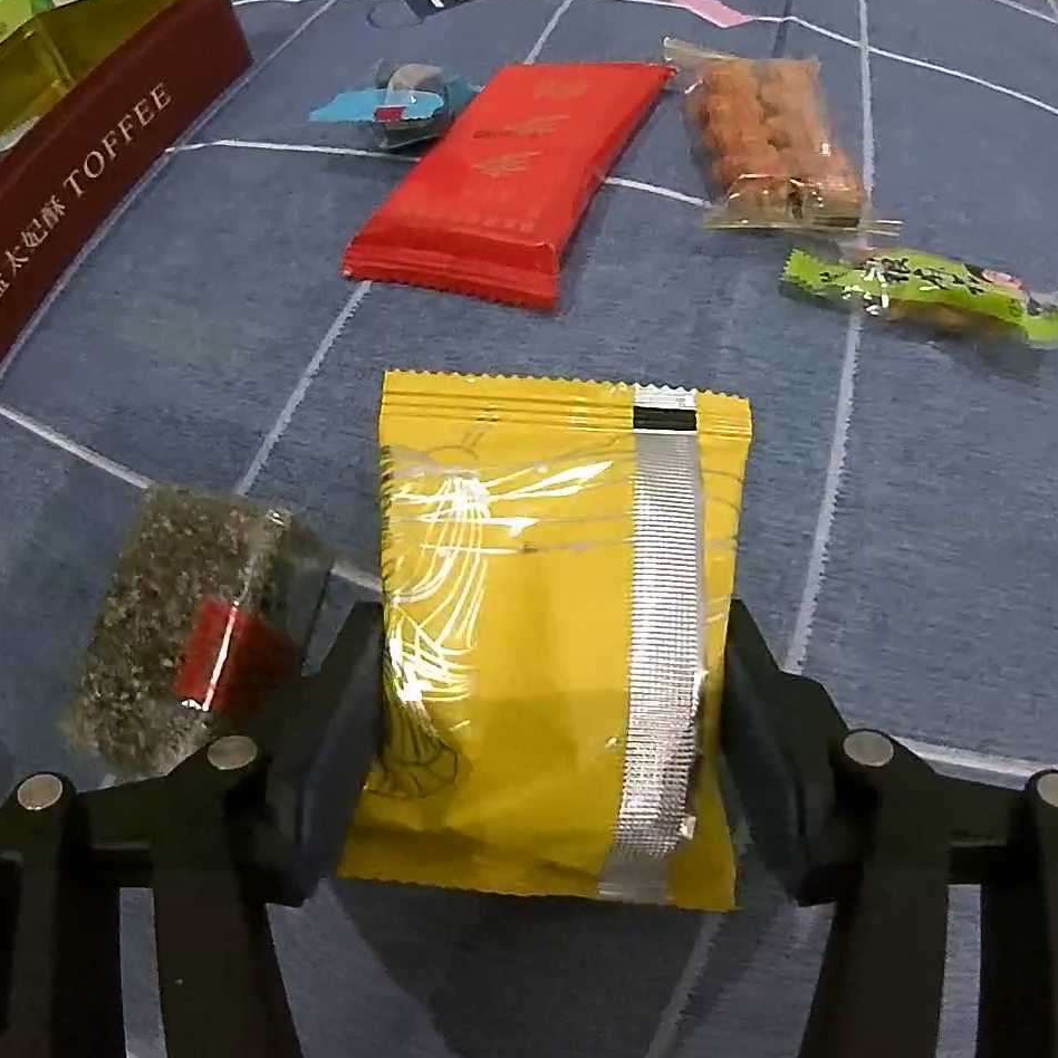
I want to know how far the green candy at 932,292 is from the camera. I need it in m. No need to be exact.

approx. 0.14 m

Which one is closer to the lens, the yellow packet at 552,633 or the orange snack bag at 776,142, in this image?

the yellow packet

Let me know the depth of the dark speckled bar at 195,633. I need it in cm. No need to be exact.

approx. 11 cm

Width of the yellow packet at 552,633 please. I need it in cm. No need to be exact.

approx. 6 cm

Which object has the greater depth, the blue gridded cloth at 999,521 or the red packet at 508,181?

the red packet

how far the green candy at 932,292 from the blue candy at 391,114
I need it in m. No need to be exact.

approx. 0.15 m

